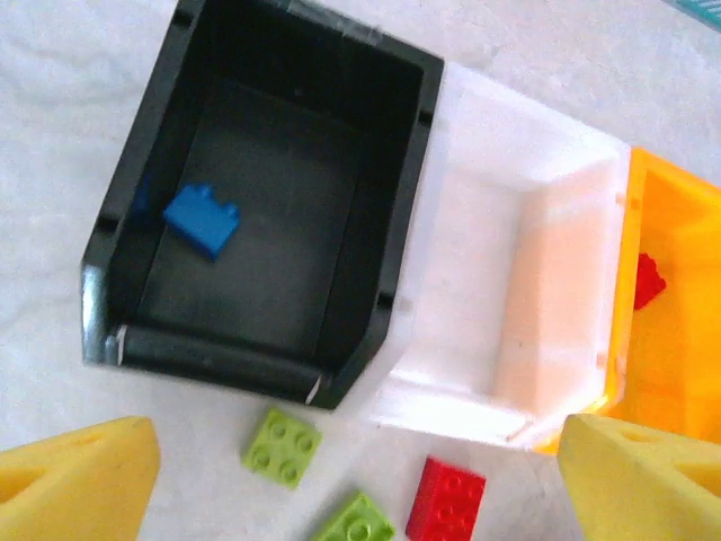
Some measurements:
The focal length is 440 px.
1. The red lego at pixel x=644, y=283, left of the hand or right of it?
Right
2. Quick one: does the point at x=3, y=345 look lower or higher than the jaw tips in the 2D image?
Higher
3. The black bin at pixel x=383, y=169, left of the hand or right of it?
Right
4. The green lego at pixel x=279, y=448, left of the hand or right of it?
Left
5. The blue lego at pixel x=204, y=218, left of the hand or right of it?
Left
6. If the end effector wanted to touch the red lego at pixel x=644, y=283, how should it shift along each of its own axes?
Right: 21.0 centimetres; down: 7.4 centimetres; forward: 21.2 centimetres
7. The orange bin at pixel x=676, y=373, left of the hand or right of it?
Right
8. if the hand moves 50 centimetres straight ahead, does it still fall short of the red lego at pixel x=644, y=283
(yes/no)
No
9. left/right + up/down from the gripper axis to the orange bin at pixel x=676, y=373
Right: 22.8 centimetres; down: 12.9 centimetres
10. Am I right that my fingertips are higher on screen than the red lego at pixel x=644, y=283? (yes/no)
No
